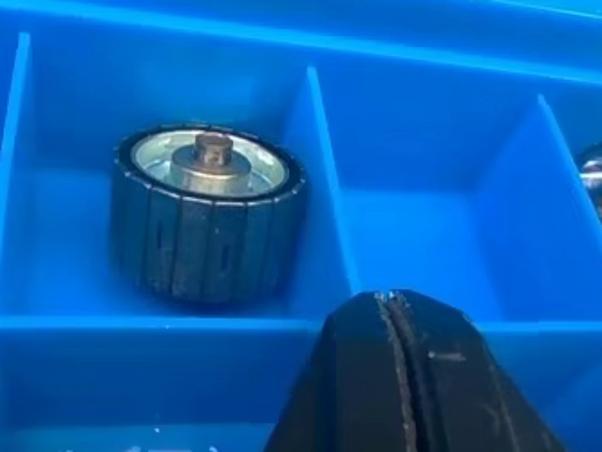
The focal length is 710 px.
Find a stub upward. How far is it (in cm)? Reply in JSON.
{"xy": [208, 216], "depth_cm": 11.4}
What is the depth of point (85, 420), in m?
0.11
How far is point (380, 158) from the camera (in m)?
0.15
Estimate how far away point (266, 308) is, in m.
0.13
